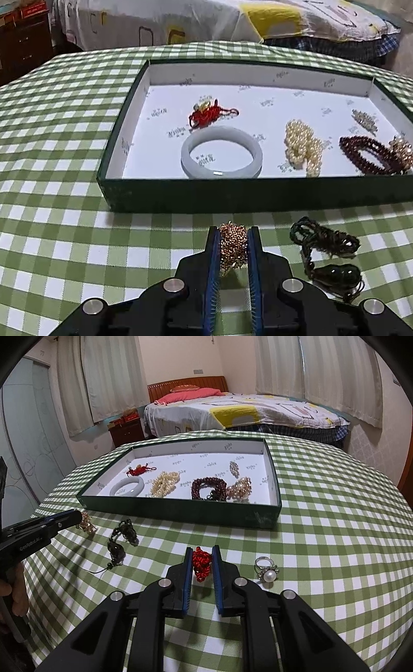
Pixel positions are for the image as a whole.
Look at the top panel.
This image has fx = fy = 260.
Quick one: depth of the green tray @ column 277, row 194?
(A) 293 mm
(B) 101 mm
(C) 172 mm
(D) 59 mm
(C) 172 mm
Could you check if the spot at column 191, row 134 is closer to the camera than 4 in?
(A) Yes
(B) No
(B) No
